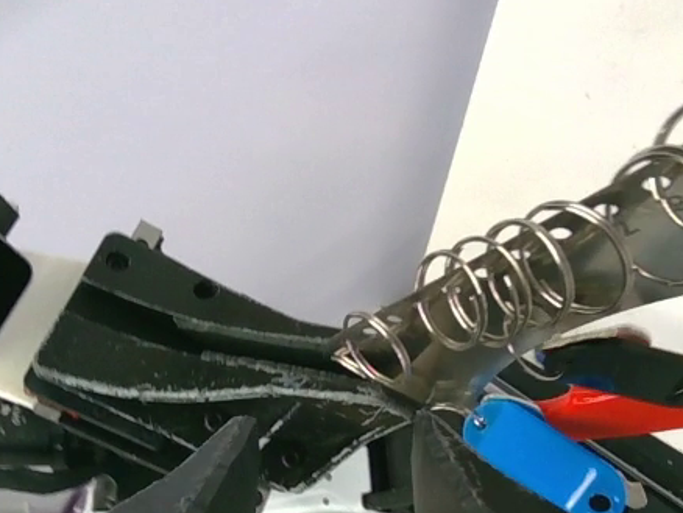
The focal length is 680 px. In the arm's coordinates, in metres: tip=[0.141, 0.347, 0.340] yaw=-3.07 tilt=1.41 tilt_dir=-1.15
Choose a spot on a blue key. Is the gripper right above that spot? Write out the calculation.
Blue key: at (548, 463)
Spot straight below the gripper: right of the image
Offset right in the image ≈ -0.004 m
Offset up in the image ≈ -0.005 m
Image right, in the arm's axes = (cos(yaw), sin(yaw)) = (cos(-3.07), sin(-3.07)) = (-0.997, -0.072)
Image up, in the arm's axes = (-sin(yaw), cos(yaw)) = (0.072, -0.997)
Move = offset right × image right + offset up × image up = -0.004 × (-0.997, -0.072) + (-0.005) × (0.072, -0.997) = (0.004, 0.005) m
Goal = tip + move = (0.141, 0.347) + (0.004, 0.005) = (0.145, 0.352) m
Length of the move = √(0.004² + 0.005²) = 0.006 m
Lined up (within 0.02 m)? 0.006 < 0.02, so yes
